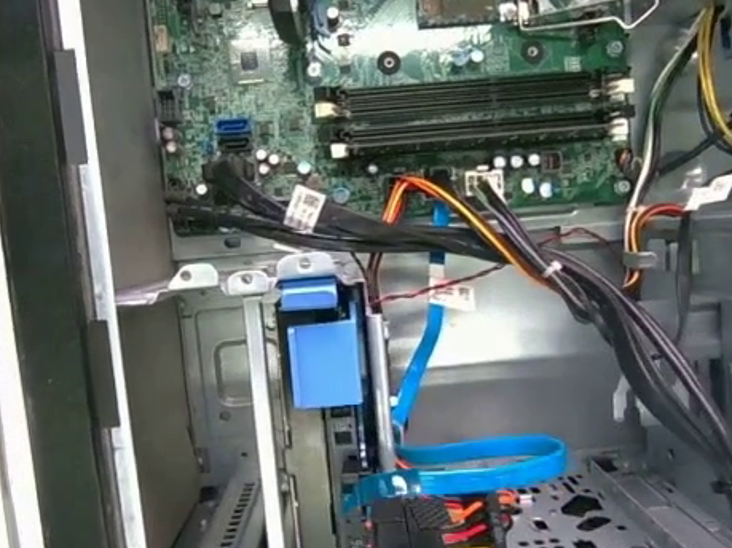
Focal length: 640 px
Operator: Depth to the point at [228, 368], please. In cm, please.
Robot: About 35.0 cm
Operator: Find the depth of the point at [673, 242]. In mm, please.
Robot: About 300 mm
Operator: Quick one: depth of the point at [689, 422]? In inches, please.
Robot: About 9.1 in
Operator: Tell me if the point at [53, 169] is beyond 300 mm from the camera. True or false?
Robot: False
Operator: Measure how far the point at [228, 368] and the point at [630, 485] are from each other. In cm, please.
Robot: About 22.5 cm
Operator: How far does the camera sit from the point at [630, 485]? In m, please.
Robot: About 0.333 m
